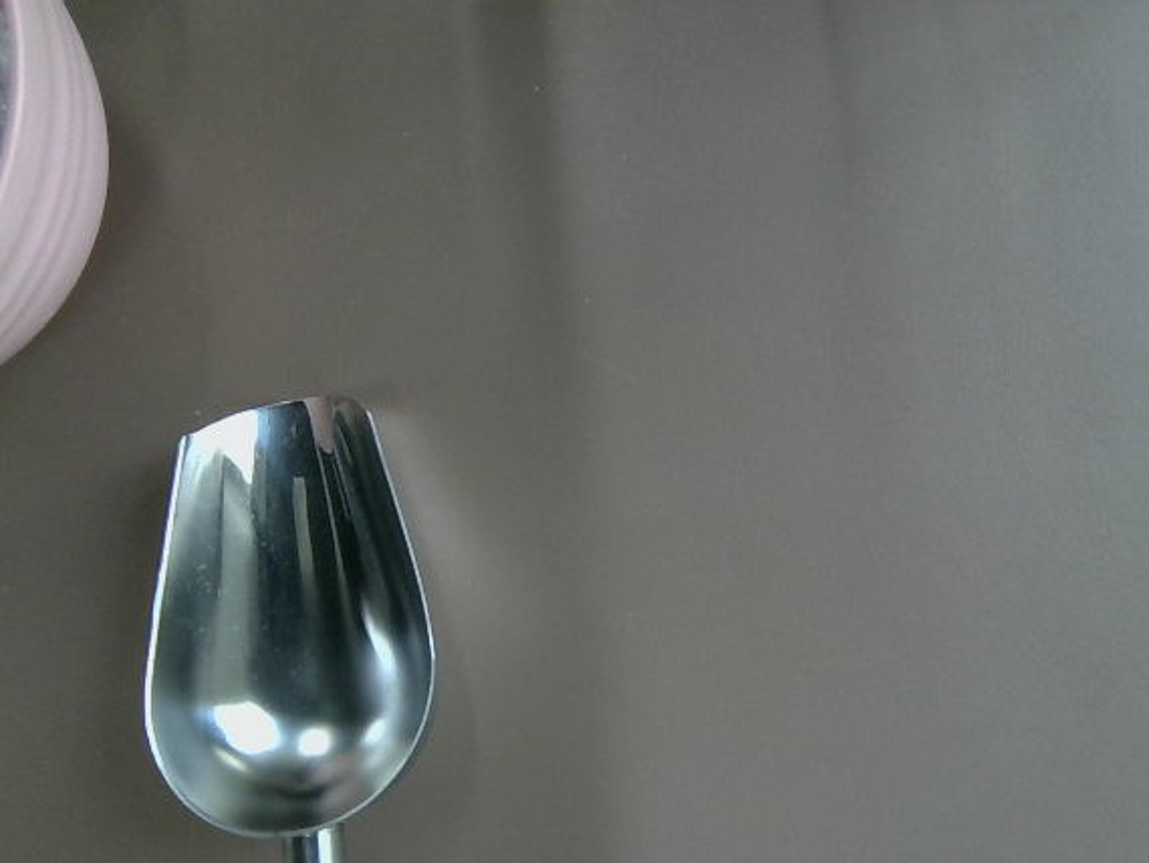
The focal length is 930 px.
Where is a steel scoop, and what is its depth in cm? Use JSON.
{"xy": [291, 648], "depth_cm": 31.7}
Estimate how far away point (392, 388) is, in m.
0.34
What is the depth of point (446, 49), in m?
0.34
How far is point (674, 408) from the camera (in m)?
0.34
